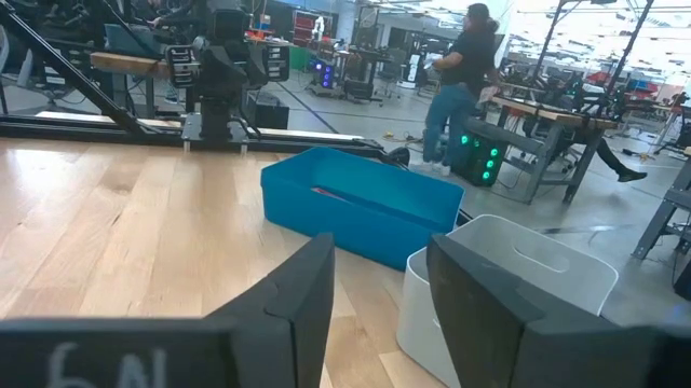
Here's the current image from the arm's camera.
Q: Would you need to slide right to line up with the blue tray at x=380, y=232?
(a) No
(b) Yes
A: (b) Yes
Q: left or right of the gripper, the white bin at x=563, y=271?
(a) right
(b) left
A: (a) right
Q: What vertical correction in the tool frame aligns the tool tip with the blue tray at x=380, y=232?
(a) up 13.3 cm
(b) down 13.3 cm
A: (b) down 13.3 cm
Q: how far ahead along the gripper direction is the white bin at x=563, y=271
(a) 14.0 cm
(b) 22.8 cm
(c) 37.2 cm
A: (b) 22.8 cm
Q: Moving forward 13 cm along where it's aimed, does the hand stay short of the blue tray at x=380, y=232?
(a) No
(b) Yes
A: (b) Yes
